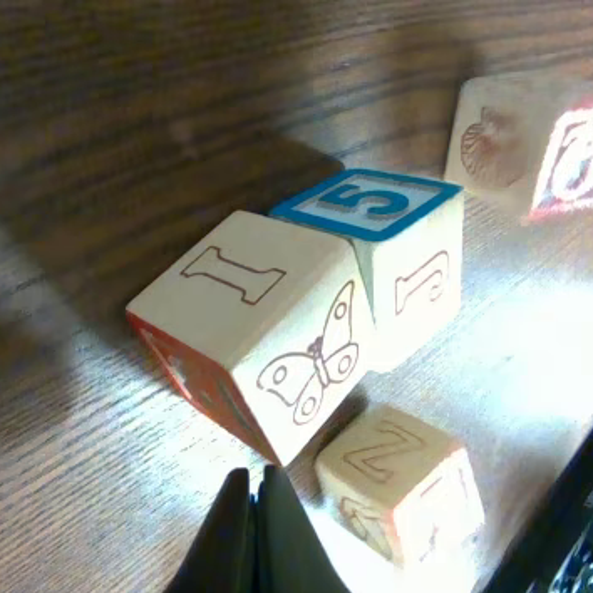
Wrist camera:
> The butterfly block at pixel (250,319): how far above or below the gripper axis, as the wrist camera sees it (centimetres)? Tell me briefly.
Target offset 3.2 cm up.
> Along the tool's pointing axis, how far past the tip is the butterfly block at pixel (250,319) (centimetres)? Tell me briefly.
Looks like 0.5 cm.
